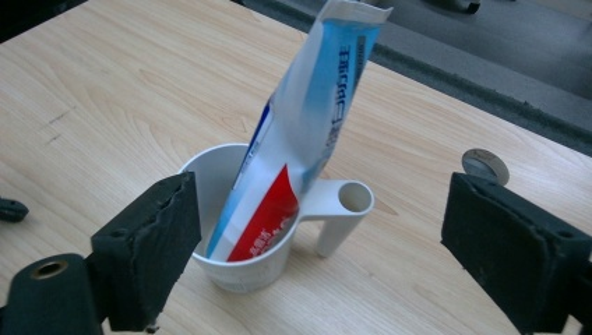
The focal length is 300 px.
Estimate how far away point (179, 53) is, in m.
0.375
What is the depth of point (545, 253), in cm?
6.2
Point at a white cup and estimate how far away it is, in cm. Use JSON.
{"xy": [338, 201], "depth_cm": 17.2}
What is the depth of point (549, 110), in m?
1.289
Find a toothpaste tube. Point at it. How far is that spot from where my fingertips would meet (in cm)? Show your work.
Where the fingertips would meet: at (319, 190), depth ≈ 11.2 cm
Toothpaste tube: at (307, 108), depth ≈ 12.7 cm
Ahead = object depth − fingertip depth = 12.7 − 11.2 = 1.5 cm
Right of the fingertips ≈ -0.4 cm
Down from the fingertips ≈ -3.3 cm
Straight-line distance = √(ahead² + right² + down²) = √(1.5² + (-0.4)² + (-3.3)²) = 3.6 cm
